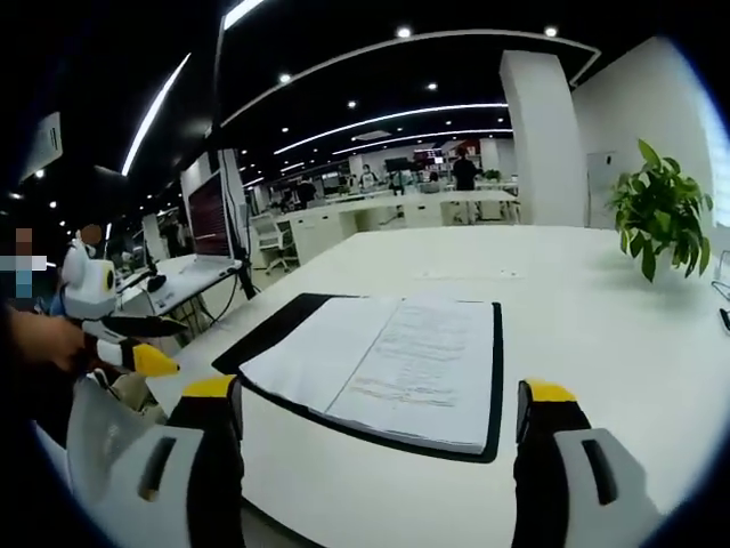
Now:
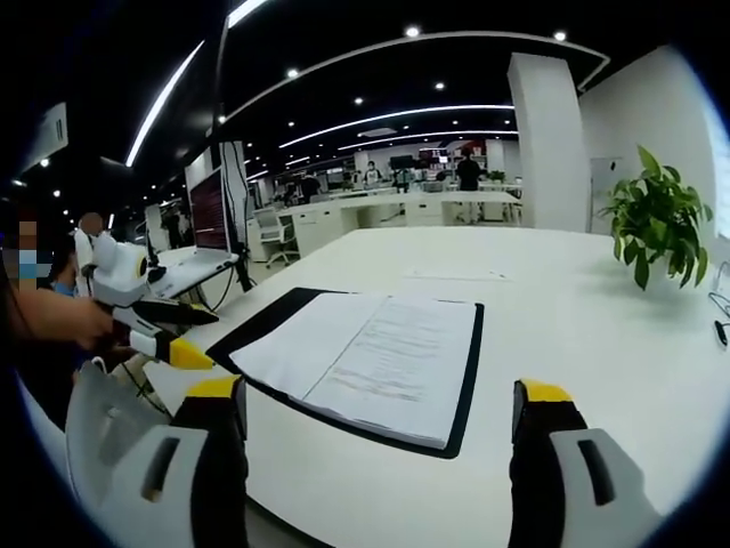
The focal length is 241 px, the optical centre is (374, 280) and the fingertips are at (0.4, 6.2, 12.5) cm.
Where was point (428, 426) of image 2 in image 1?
[463, 432]
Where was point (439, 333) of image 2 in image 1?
[460, 335]
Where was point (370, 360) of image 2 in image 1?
[392, 366]
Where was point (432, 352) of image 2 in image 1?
[456, 354]
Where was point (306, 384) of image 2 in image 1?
[327, 395]
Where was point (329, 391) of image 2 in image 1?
[353, 401]
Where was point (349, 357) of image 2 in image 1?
[370, 365]
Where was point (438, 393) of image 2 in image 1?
[469, 397]
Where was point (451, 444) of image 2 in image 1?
[488, 448]
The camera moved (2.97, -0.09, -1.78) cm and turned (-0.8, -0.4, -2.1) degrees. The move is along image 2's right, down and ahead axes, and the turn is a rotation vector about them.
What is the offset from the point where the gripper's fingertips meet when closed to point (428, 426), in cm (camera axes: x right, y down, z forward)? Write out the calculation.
Match in image 1: (463, 432)
Lens distortion: too large to triangulate
Depth ≈ 21.8 cm
Right of the camera ≈ 5.7 cm
Down from the camera ≈ 15.5 cm
Offset = (right, down, depth) - fingertips = (5.7, 15.5, 21.8) - (0.4, 6.2, 12.5) = (5.3, 9.3, 9.3) cm
Between the fingers? no
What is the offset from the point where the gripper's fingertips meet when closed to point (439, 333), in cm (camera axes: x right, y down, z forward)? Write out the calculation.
Match in image 1: (460, 335)
Lens distortion: too large to triangulate
Depth ≈ 36.8 cm
Right of the camera ≈ 10.4 cm
Down from the camera ≈ 8.6 cm
Offset = (right, down, depth) - fingertips = (10.4, 8.6, 36.8) - (0.4, 6.2, 12.5) = (10.0, 2.4, 24.3) cm
Between the fingers? no
